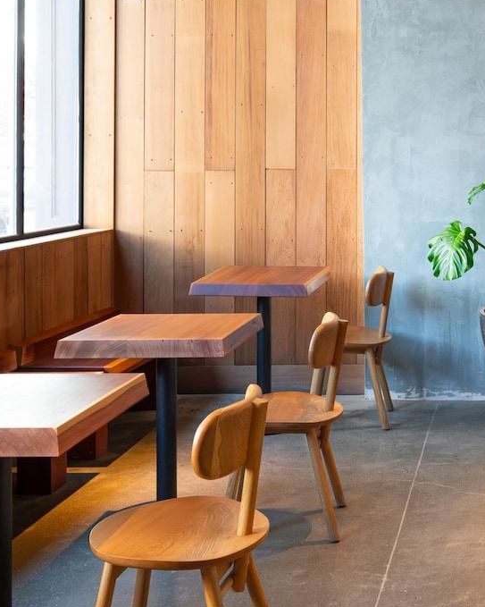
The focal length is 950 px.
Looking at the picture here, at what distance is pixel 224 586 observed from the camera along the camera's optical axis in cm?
213

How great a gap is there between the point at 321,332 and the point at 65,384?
3.13 feet

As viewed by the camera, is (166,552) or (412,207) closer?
(166,552)

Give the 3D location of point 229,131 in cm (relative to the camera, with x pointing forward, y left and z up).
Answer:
(558, 8, 101)

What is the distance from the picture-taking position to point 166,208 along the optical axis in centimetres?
566

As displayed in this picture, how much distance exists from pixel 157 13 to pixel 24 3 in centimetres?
116

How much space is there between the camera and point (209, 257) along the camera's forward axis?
567cm

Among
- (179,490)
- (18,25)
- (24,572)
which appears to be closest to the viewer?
(24,572)

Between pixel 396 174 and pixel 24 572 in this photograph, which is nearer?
pixel 24 572

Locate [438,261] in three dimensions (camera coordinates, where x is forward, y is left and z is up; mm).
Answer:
(4819, -991, 213)

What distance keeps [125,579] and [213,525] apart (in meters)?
0.94

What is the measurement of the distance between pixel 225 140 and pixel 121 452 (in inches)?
80.7

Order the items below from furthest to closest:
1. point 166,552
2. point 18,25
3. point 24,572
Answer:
point 18,25, point 24,572, point 166,552

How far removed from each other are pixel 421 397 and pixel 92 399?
3.64 meters

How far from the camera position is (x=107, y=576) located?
2.03 metres

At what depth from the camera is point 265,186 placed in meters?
5.58

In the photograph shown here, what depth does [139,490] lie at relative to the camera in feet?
12.6

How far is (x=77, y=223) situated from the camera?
5.60 meters

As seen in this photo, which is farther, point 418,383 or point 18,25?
point 418,383

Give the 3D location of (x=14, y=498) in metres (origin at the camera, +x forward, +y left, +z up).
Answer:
(3.77, 0.90, -0.77)

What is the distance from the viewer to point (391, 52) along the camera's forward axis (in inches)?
209

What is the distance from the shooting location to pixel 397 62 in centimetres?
532

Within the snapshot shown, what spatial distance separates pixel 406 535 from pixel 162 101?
322 cm
